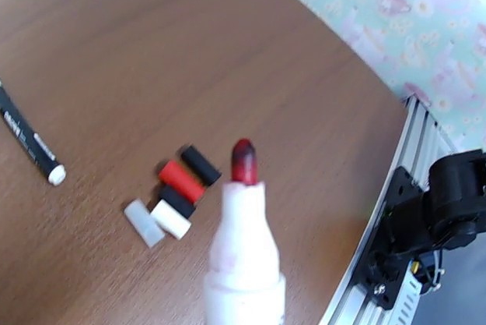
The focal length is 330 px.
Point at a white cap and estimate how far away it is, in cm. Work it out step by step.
Pixel: (169, 219)
Opposite edges: (155, 207), (185, 232)
Span in the image = sqrt((185 - 155)^2 + (232 - 207)^2) = 39 px
Physical span: about 3.0 cm
Distance from the camera = focal length * physical span / span in the image = 330 * 3.0 / 39 = 25.4 cm
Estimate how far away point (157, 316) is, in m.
0.23
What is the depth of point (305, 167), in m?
0.35
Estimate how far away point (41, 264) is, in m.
0.20
